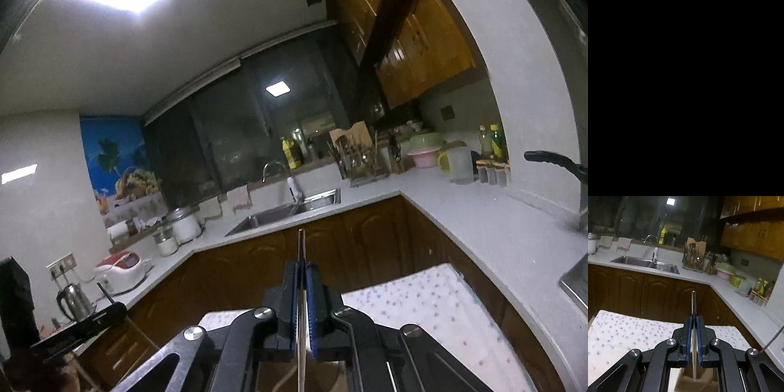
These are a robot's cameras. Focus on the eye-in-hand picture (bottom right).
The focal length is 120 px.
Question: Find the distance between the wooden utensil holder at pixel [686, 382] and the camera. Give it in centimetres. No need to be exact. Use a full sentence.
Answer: In camera coordinates, the wooden utensil holder at pixel [686, 382] has a depth of 24 centimetres.

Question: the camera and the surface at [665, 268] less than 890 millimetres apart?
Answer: No.

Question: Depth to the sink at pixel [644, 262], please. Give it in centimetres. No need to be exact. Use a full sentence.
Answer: The sink at pixel [644, 262] appears at a camera distance of 146 centimetres.

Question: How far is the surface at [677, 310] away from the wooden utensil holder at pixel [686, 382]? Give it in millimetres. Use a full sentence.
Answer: Going straight from the surface at [677, 310] to the wooden utensil holder at pixel [686, 382] covers 1154 millimetres.

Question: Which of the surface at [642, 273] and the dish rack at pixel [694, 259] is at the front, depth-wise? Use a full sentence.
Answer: The nearer to the camera, of the surface at [642, 273] and the dish rack at pixel [694, 259], is the surface at [642, 273].

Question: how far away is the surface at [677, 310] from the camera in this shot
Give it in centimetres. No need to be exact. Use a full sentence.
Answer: In camera coordinates, the surface at [677, 310] has a depth of 139 centimetres.

